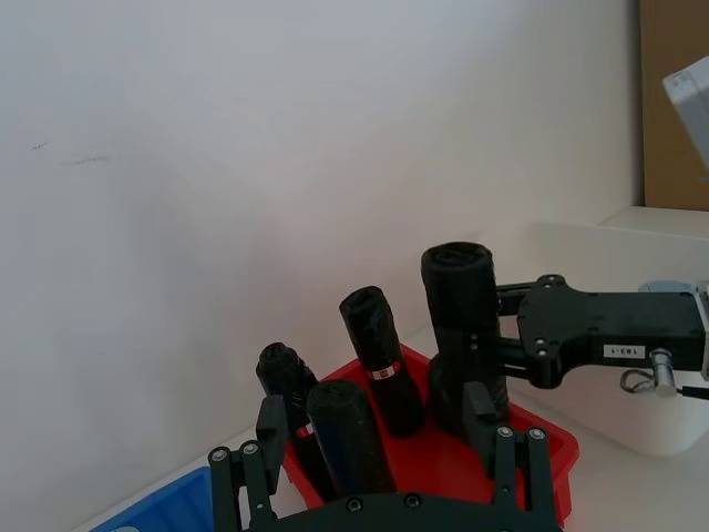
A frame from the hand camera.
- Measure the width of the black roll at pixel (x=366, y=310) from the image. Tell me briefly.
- Somewhere near 3.9 centimeters.
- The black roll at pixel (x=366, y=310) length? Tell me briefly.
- Looks like 15.8 centimeters.
